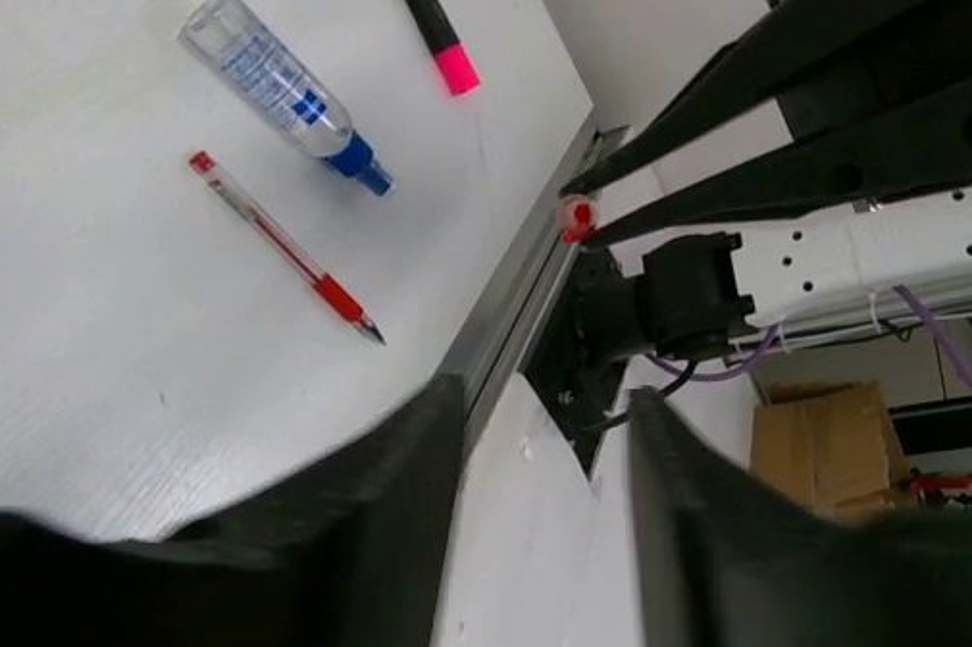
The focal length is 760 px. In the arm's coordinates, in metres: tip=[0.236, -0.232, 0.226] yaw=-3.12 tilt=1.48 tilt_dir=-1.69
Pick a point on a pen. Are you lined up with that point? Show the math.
Pen: at (330, 289)
Where the gripper would land if lowered vertically: (8, 527)
Error right in the picture: about 0.103 m
Error up in the picture: about 0.145 m
Picture right, in the arm's axes = (cos(yaw), sin(yaw)) = (cos(-3.12), sin(-3.12)) = (-1.000, -0.022)
Picture up, in the arm's axes = (-sin(yaw), cos(yaw)) = (0.022, -1.000)
Move = error right * picture right + error up * picture up = 0.103 * (-1.000, -0.022) + 0.145 * (0.022, -1.000) = (-0.100, -0.147) m
New position = tip + move = (0.236, -0.232) + (-0.100, -0.147) = (0.136, -0.379) m
Distance to move = sqrt((-0.100)^2 + (-0.147)^2) = 0.178 m
Lined up (within 0.02 m)? 0.178 >= 0.02, so no
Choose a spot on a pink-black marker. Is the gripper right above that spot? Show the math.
Pink-black marker: at (449, 54)
Where the gripper would land if lowered vertically: (8, 527)
Error right in the picture: about 0.154 m
Error up in the picture: about 0.361 m
Picture right, in the arm's axes = (cos(yaw), sin(yaw)) = (cos(-3.12), sin(-3.12)) = (-1.000, -0.022)
Picture up, in the arm's axes = (-sin(yaw), cos(yaw)) = (0.022, -1.000)
Move = error right * picture right + error up * picture up = 0.154 * (-1.000, -0.022) + 0.361 * (0.022, -1.000) = (-0.146, -0.364) m
New position = tip + move = (0.236, -0.232) + (-0.146, -0.364) = (0.090, -0.596) m
Distance to move = sqrt((-0.146)^2 + (-0.364)^2) = 0.392 m
Lined up (within 0.02 m)? 0.392 >= 0.02, so no
